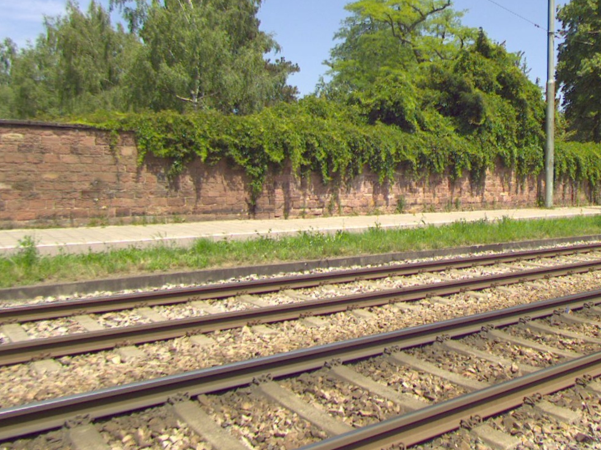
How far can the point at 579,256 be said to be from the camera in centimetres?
1150

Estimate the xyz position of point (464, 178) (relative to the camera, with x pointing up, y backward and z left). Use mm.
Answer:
(1530, -20407, -5654)

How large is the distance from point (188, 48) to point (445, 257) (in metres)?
21.4

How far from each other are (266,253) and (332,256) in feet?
3.46

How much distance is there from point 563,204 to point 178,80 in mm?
18169

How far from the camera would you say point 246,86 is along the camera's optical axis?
31072 millimetres

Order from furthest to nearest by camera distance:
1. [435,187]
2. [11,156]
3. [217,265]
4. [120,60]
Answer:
[120,60] > [435,187] > [11,156] > [217,265]

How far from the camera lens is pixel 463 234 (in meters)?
12.1

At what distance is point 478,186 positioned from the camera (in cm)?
2087

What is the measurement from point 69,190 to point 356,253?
262 inches

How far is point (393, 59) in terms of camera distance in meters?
37.1

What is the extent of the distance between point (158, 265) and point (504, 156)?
52.7ft

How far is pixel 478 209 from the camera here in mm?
20850

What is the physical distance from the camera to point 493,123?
20.8 m

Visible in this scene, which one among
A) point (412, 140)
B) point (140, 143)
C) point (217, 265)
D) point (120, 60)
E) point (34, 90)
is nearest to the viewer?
point (217, 265)

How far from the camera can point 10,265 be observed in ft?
26.7

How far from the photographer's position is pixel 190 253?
30.8 ft

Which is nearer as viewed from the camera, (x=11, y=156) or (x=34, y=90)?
(x=11, y=156)

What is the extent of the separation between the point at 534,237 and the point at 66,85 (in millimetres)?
36480

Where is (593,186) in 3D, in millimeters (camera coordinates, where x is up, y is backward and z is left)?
(1604, -25534, -13021)

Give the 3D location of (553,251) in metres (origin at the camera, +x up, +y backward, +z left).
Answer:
(-0.54, -11.69, -5.04)

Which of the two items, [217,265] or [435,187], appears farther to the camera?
[435,187]

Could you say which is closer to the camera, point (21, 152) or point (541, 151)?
point (21, 152)
